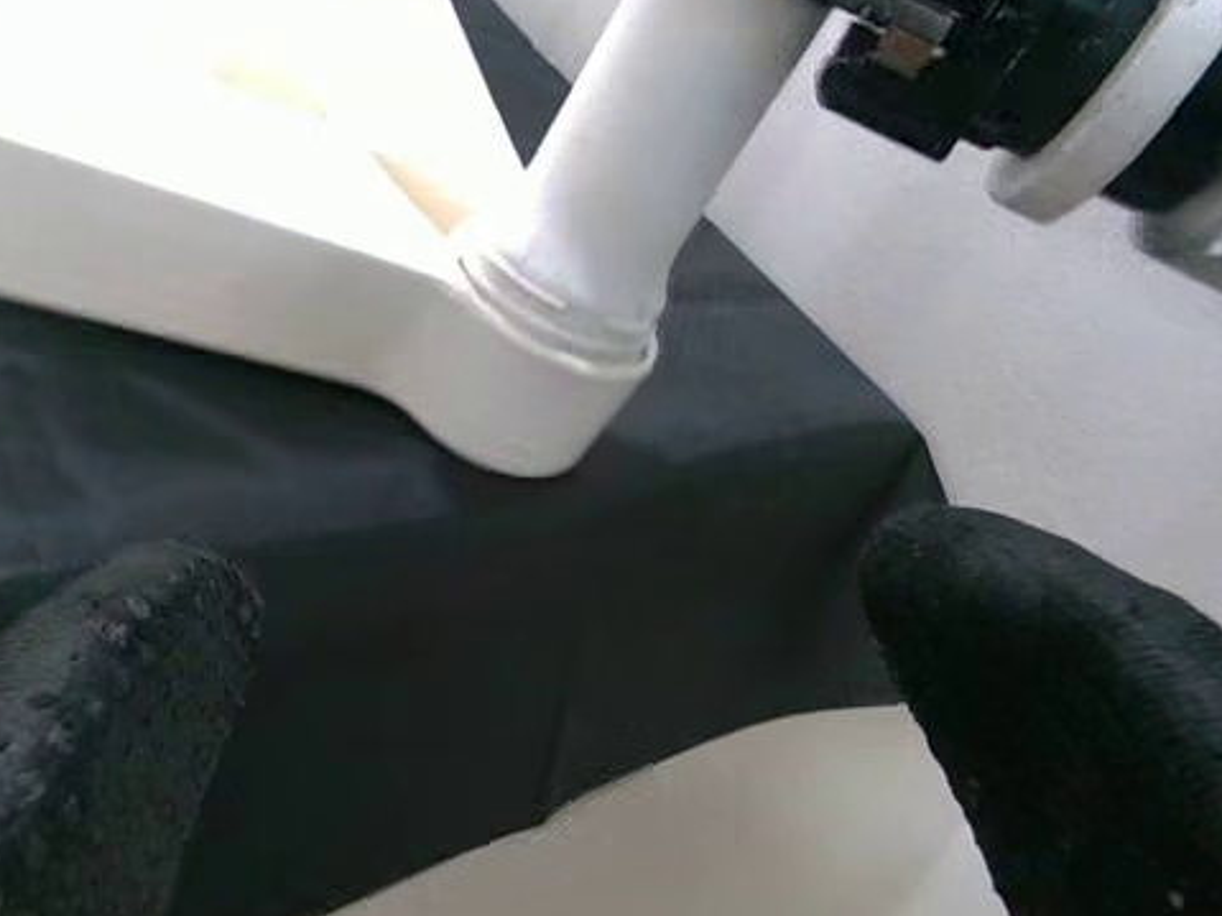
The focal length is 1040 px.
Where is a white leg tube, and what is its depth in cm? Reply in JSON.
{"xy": [702, 44], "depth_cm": 19.4}
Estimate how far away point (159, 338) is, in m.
0.21
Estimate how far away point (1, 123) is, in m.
0.19
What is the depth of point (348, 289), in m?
0.22
